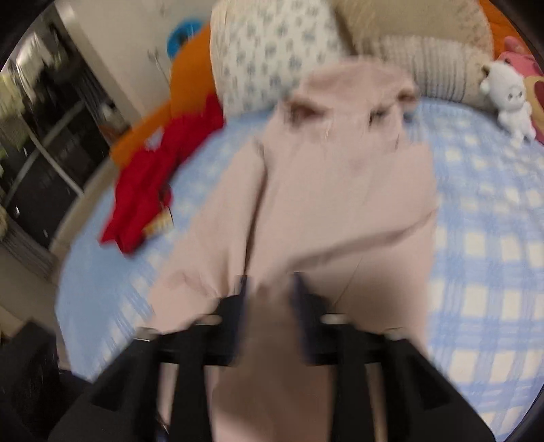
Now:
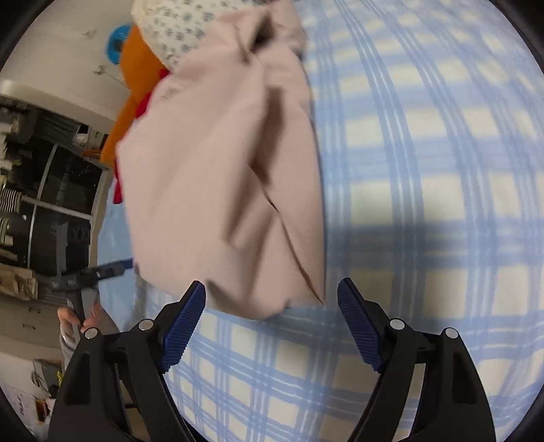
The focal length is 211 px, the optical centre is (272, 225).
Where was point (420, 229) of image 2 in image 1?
out of view
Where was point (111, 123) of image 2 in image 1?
[136, 118]
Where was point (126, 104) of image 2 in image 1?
[160, 109]
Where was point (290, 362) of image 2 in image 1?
out of view
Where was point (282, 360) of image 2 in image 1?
out of view
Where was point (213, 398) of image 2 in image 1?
out of view
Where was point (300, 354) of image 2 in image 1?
out of view
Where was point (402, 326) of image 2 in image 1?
on the gripper
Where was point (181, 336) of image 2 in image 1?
on the gripper
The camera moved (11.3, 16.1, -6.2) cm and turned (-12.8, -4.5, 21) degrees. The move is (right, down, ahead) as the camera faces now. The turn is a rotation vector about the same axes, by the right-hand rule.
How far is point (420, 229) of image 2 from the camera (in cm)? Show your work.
Same point in image 1: out of view, so can't triangulate
Estimated depth ≈ 10.8 cm
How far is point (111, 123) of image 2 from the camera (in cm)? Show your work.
Same point in image 1: (136, 118)
Lens distortion: too large to triangulate
Estimated depth ≈ 104.3 cm
